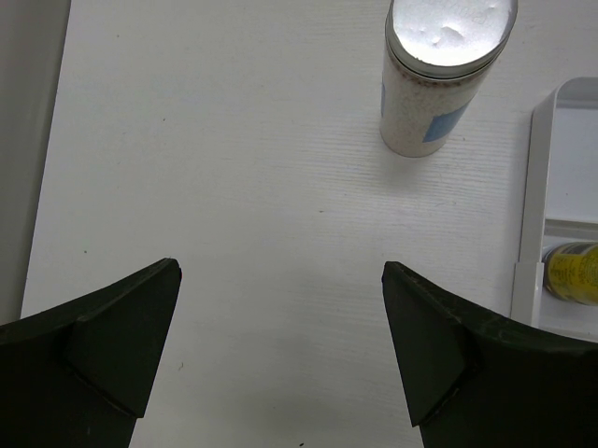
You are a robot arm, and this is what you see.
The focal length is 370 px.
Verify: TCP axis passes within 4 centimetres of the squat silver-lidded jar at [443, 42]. No.
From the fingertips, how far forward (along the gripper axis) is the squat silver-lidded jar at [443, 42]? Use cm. 9.2
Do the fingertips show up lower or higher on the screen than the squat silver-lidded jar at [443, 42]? Lower.
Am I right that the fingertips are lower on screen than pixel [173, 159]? Yes.
